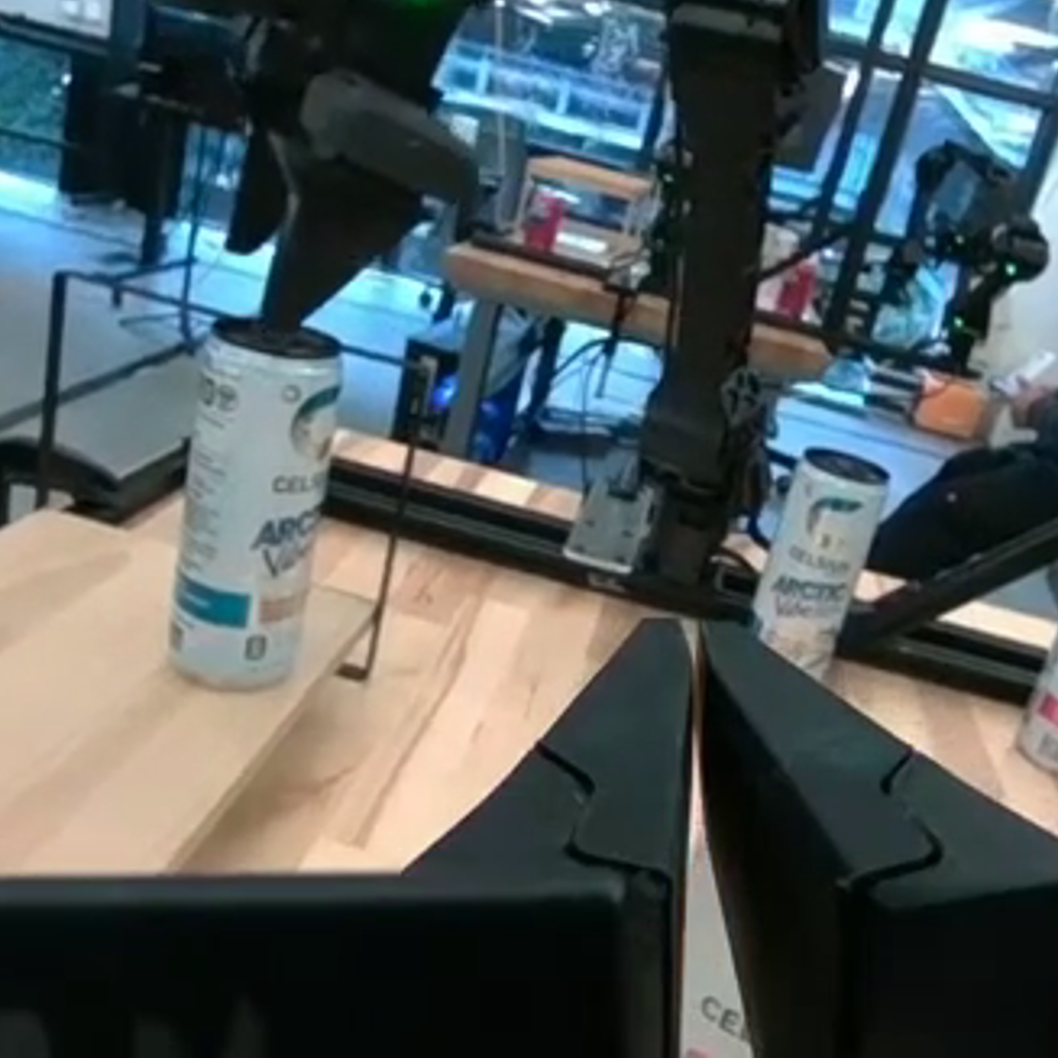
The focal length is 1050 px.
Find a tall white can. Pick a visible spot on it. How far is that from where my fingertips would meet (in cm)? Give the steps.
Where the fingertips would meet: at (689, 669), depth: about 11.0 cm
Tall white can: at (836, 480), depth: about 62.2 cm
Forward = object depth - fingertip depth = 62.2 - 11.0 = 51.2 cm
Right of the fingertips: about 13.5 cm
Down from the fingertips: about -2.3 cm
Straight-line distance = sqrt(forward^2 + right^2 + down^2) = sqrt(51.2^2 + 13.5^2 + (-2.3)^2) = 53.0 cm
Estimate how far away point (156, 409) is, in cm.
330.2
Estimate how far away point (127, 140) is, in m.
4.532
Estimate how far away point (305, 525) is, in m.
0.459
